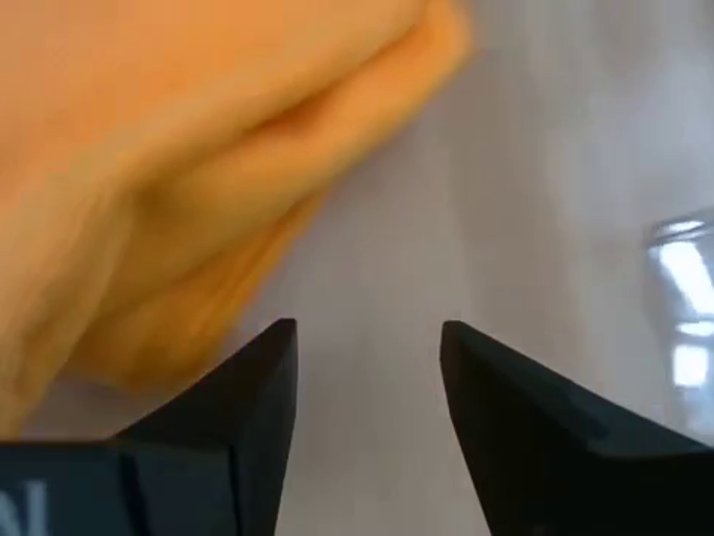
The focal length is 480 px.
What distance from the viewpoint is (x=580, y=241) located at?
0.631ft

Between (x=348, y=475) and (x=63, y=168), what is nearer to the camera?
(x=63, y=168)

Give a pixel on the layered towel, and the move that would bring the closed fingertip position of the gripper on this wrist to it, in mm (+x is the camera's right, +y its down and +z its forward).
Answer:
[137, 177], offset (-53, -39, -4)

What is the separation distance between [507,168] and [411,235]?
0.05m

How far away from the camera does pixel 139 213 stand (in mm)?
110

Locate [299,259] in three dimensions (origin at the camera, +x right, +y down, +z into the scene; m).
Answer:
(-0.017, -0.002, 0.141)

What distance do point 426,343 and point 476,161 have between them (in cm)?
7.0

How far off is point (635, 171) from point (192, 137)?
19.0cm

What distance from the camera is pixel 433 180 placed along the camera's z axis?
167mm

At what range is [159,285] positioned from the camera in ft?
0.38

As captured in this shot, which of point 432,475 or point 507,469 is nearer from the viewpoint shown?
point 507,469

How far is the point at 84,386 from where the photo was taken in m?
0.11

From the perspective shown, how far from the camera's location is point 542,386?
0.08m

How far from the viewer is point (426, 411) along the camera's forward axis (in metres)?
0.15

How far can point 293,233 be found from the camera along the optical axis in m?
0.14

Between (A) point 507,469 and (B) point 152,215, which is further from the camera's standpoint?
(B) point 152,215

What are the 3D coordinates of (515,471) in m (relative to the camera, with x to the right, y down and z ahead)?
(0.025, 0.032, 0.077)

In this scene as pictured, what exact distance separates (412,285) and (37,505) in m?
0.13
